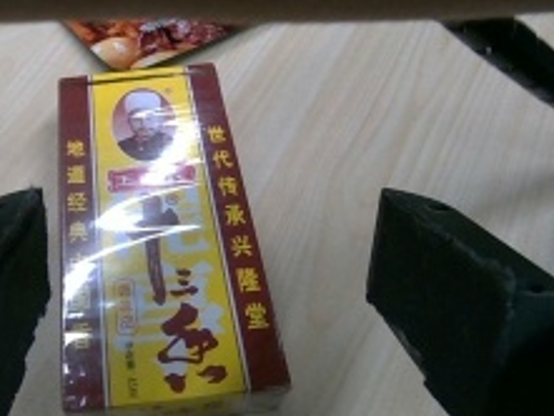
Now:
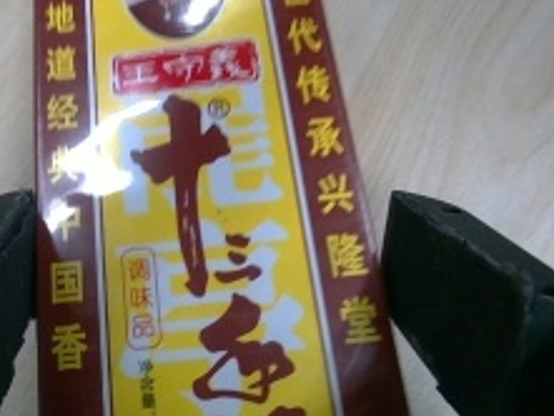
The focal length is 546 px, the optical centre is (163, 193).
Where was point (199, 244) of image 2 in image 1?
[160, 275]
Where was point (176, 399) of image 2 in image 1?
[148, 363]
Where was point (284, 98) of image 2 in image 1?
[210, 193]
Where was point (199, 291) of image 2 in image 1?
[161, 302]
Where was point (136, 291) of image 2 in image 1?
[123, 303]
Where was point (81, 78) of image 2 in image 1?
[88, 183]
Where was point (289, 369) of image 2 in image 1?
[215, 344]
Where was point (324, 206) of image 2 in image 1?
[235, 253]
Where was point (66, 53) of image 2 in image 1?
[79, 168]
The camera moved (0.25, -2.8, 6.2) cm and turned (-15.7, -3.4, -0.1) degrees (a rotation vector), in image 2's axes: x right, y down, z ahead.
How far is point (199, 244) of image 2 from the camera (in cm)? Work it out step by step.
In image 1: (160, 275)
Lens distortion: small
Without the rotation = (160, 275) rotated by (15.7, 3.4, 0.1) degrees = (193, 124)
Parallax in y = 124 − 244 = -120 px
Pixels from centre = 124 − 193 = -69 px
Depth = (focal length × move down − pixels from centre × move ahead) / parallax = (546 × (-2.8) − (-69) × 6.2) / (-120) = (-1528.8 − (-427.8)) / (-120) = -1101 / (-120) = 9.2 cm
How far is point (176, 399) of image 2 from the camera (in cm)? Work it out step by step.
In image 1: (148, 363)
Lens distortion: small
Without the rotation = (148, 363) rotated by (15.7, 3.4, 0.1) degrees = (180, 208)
Parallax in y = 208 − 399 = -191 px
Pixels from centre = 208 − 193 = 15 px
Depth = (focal length × move down − pixels from centre × move ahead) / parallax = (546 × (-2.8) − 15 × 6.2) / (-191) = (-1528.8 − 93) / (-191) = -1621.8 / (-191) = 8.5 cm
